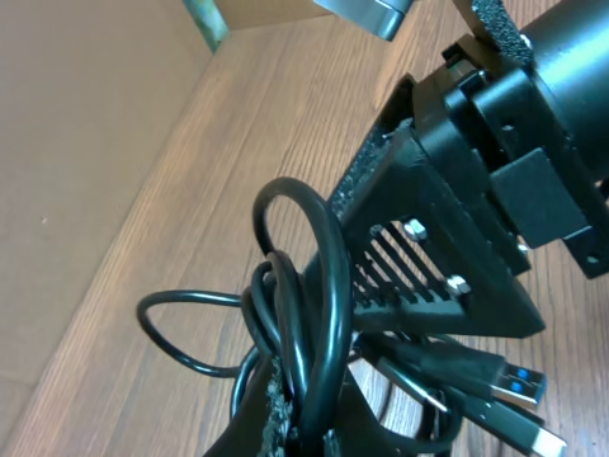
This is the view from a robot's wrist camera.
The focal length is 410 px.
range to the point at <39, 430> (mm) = 523
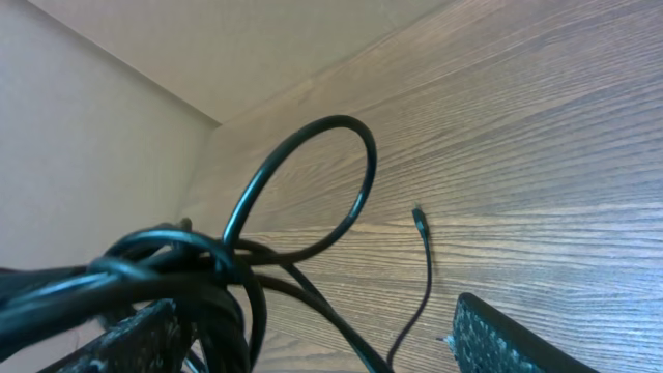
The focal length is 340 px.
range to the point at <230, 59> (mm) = 783
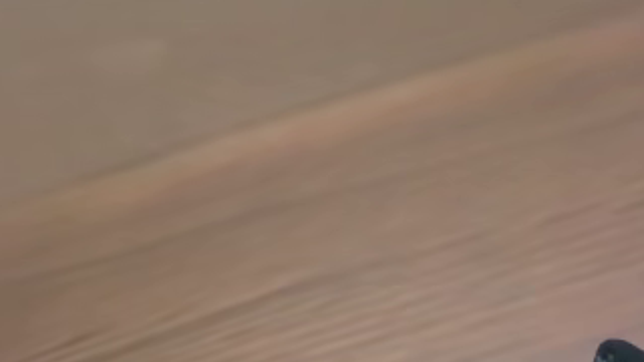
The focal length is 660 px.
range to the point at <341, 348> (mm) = 357
